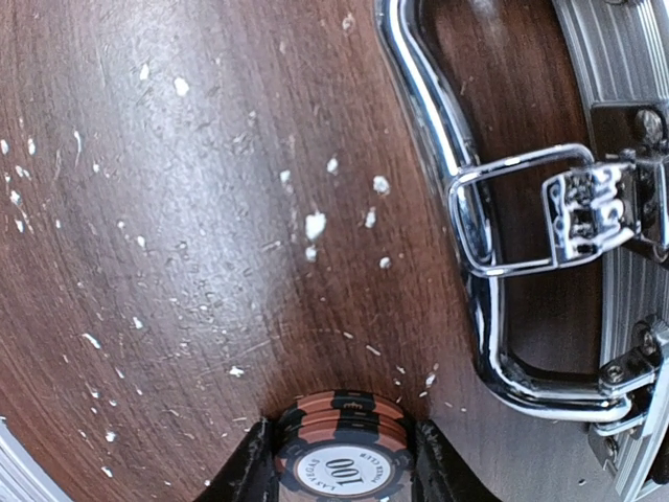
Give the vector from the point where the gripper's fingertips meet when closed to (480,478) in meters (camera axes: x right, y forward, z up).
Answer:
(0.049, 0.010, -0.028)

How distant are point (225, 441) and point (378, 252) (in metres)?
0.077

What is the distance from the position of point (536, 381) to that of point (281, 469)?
6.2cm

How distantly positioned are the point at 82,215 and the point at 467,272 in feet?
0.294

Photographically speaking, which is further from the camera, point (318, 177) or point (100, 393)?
point (100, 393)

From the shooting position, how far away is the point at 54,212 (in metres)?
0.072

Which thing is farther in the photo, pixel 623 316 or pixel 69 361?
pixel 69 361

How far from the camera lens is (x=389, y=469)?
0.081 metres

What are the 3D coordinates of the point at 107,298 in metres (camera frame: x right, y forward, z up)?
(-0.061, 0.079, -0.013)

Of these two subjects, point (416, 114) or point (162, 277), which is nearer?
point (416, 114)

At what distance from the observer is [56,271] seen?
7.7cm

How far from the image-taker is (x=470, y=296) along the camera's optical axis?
68 mm

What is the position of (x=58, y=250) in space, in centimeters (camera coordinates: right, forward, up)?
(-7.6, 7.5, -0.1)

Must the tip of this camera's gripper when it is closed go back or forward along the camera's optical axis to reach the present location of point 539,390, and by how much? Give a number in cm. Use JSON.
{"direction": "back", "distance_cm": 2.4}

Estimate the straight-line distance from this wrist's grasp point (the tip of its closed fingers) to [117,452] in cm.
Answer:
9.2

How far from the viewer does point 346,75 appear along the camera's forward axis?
0.062 metres

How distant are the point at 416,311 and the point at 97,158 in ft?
0.269

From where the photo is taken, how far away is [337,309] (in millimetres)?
78

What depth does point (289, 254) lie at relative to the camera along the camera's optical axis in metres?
0.074

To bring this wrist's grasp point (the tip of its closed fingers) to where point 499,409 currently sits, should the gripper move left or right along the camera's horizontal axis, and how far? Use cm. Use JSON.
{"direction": "right", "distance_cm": 4.5}

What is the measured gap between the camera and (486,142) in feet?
0.213

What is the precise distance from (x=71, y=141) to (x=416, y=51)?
79mm

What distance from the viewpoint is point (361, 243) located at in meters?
0.073

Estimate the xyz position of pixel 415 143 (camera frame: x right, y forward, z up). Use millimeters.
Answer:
(15, 66, 20)
